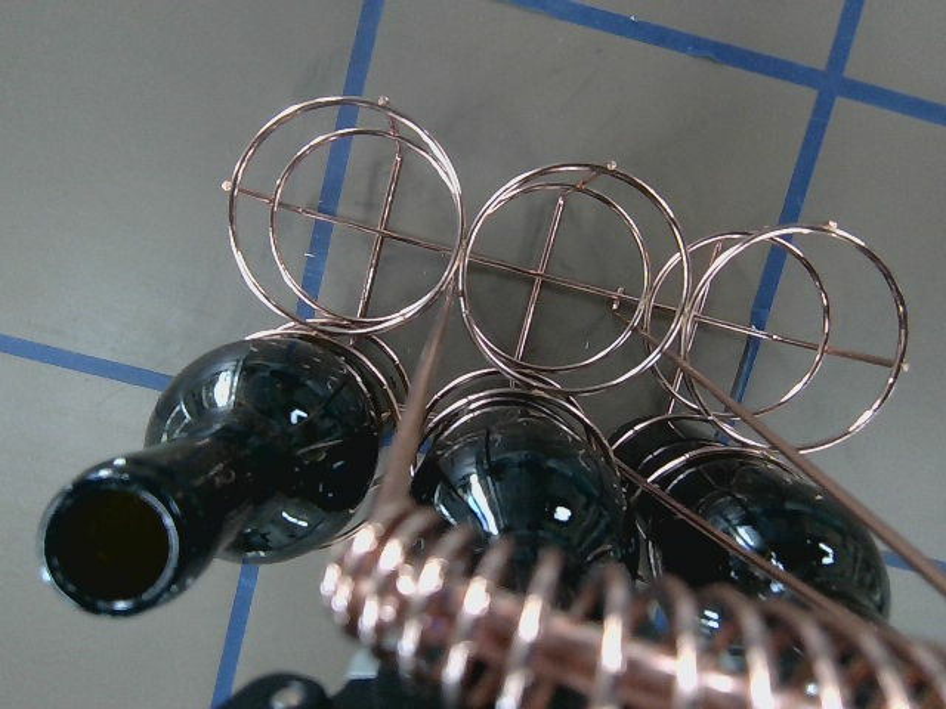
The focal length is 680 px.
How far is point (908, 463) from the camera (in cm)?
38.1
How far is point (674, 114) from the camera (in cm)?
35.3
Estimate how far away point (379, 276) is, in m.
0.364
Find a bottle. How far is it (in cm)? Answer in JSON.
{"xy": [254, 466], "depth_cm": 16.3}
